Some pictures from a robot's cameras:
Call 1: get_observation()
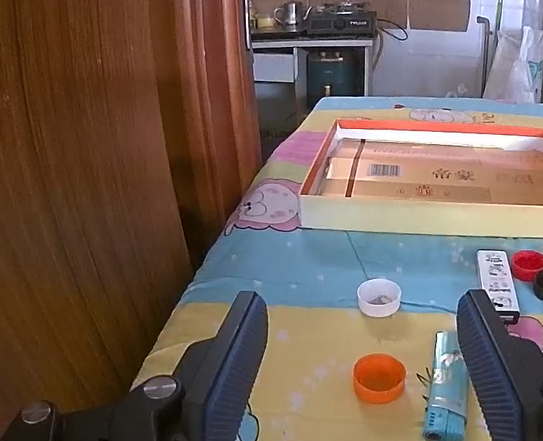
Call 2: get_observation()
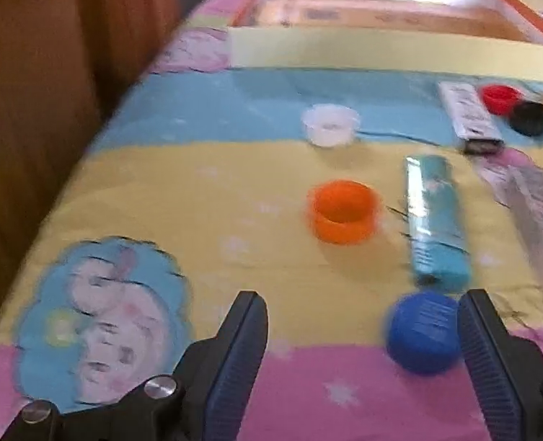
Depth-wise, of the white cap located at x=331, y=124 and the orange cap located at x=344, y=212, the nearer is the orange cap.
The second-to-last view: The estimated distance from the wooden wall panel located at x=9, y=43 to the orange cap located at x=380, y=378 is 271 mm.
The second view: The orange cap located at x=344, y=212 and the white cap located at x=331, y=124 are 70 mm apart.
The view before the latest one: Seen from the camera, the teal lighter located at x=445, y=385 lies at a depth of 222 mm.
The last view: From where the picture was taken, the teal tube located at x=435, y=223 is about 176 mm away.
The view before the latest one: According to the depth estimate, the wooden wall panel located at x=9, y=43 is 180 mm from the camera.
